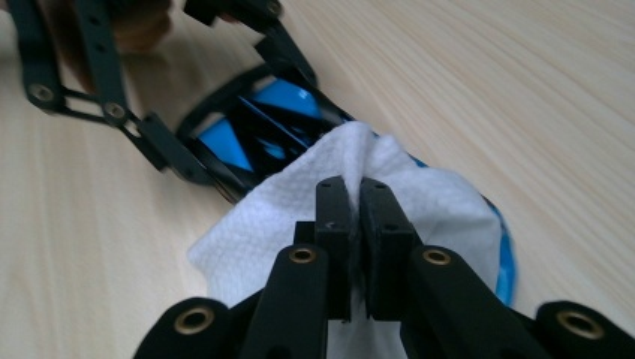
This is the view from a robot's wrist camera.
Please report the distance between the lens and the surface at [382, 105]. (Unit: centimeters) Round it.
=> Somewhere near 18 cm.
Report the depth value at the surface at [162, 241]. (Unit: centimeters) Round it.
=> 15 cm or so.
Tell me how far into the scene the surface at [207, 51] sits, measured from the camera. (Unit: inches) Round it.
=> 9 in from the camera.
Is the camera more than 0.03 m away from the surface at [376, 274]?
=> yes
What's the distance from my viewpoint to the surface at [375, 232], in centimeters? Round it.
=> Somewhere near 7 cm.
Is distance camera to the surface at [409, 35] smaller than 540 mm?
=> yes
